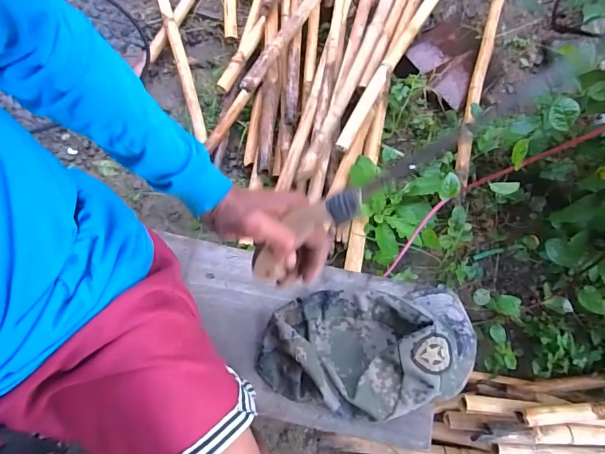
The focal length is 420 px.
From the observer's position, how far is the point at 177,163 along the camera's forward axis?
1.206ft

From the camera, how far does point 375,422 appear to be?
1.672ft

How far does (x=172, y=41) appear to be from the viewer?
111.5 cm

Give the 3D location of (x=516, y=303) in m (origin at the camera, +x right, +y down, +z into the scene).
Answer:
(0.438, 0.156, 0.864)

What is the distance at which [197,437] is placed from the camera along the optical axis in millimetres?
417

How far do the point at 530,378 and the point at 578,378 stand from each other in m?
0.09

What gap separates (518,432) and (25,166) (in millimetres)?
790

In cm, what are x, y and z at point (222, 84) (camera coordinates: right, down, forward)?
(-20.1, -35.9, 106.4)

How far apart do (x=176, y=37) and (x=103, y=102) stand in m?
0.90

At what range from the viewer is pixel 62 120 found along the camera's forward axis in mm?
344

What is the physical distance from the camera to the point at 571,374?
34.49 inches

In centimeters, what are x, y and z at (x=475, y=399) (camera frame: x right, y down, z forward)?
(30.1, 30.0, 73.6)

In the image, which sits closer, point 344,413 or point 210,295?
point 344,413

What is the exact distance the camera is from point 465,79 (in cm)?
109.6

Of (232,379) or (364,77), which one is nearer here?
(232,379)

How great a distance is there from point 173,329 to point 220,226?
0.14 metres

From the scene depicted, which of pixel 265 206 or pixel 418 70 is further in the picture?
pixel 418 70

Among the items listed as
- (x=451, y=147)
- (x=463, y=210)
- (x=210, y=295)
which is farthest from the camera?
(x=451, y=147)

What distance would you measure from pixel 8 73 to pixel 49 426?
362mm

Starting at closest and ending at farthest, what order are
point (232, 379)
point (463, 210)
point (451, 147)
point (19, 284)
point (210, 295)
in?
point (19, 284), point (232, 379), point (210, 295), point (463, 210), point (451, 147)

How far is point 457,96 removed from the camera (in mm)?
1081

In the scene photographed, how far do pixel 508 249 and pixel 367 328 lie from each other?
2.066 ft

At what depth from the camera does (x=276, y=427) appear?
897 millimetres
